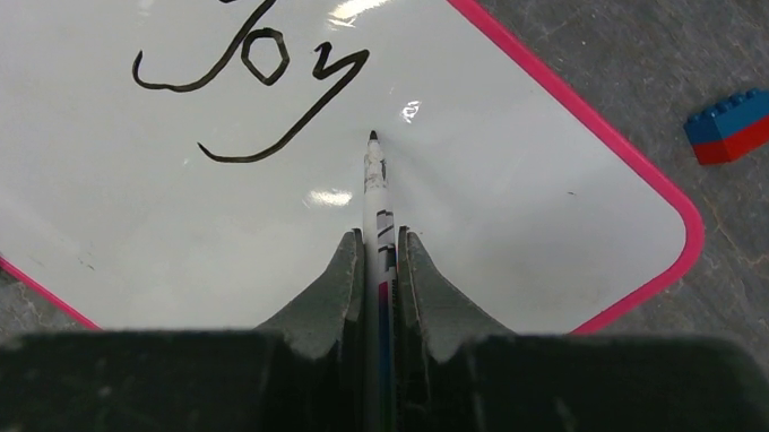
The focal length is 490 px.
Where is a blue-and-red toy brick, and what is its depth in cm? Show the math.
Location: (740, 122)
Opposite edges: (721, 100), (747, 152)
Size in pixels = √((747 - 721)² + (152 - 100)²) = 58 px
Actual size ≈ 4.7 cm
Depth = focal length · actual size / size in pixels = 490 · 4.7 / 58 = 39.7 cm
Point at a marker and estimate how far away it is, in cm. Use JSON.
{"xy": [377, 256], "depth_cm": 11.7}
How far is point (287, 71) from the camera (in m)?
0.191
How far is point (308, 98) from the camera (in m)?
0.194
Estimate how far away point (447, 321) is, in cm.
8.0
